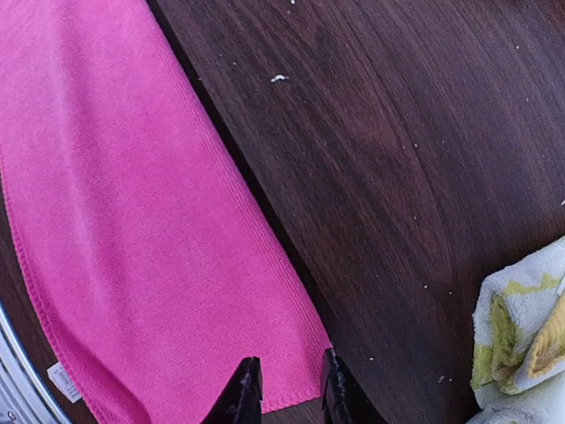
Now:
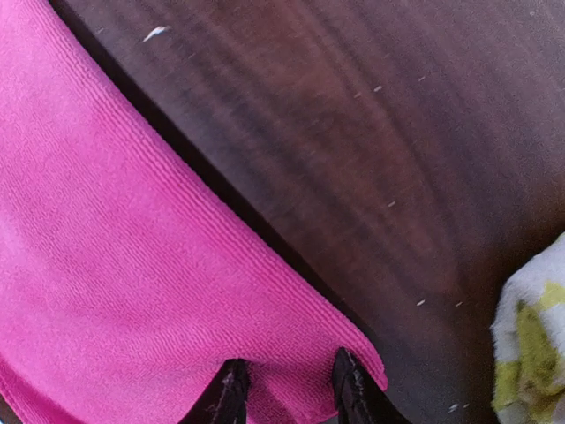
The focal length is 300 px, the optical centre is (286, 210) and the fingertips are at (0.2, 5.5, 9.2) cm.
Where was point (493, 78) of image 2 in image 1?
[490, 145]
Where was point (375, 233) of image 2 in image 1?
[402, 234]
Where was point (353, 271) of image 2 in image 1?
[386, 256]
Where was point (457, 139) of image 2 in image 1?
[460, 182]
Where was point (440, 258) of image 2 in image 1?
[441, 258]
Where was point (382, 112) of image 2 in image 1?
[416, 160]
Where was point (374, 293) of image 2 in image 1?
[398, 274]
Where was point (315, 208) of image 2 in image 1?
[369, 213]
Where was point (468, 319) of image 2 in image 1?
[456, 305]
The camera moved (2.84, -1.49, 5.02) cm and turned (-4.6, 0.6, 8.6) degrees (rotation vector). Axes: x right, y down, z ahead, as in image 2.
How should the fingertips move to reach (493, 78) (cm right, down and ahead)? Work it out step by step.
In image 1: (490, 145)
Lens distortion: too large to triangulate
Depth ≈ 8.4 cm
Right of the camera ≈ 7.6 cm
Down from the camera ≈ -4.8 cm
From the fingertips = (right, down, depth) - fingertips = (7.6, -4.8, 8.4) - (0.2, 5.5, 9.2) = (7.4, -10.3, -0.8) cm
Between the fingers? no
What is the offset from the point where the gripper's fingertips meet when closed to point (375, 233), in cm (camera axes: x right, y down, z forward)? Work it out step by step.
In image 1: (402, 234)
Lens distortion: small
Corrected for the turn = (402, 234) rotated by (4.6, -0.6, -8.6) degrees = (399, 193)
Shift in y = 193 - 233 = -40 px
Pixels from centre = 193 - 210 = -17 px
Depth = (focal length × move down - pixels from centre × move ahead) / shift = (300 × (-1.49) - (-17) × 5.02) / (-40) = (-447 - (-85.34)) / (-40) = -361.66 / (-40) = 9.0 cm
Right of the camera = (x - centre x) × depth / focal length = (375 - 286) × 9.0 / 300 = 2.7 cm
Down from the camera = (y - centre y) × depth / focal length = (233 - 210) × 9.0 / 300 = 0.7 cm
From the fingertips = (right, down, depth) - fingertips = (2.7, 0.7, 9.0) - (0.2, 5.5, 9.2) = (2.5, -4.8, -0.2) cm
Between the fingers? no
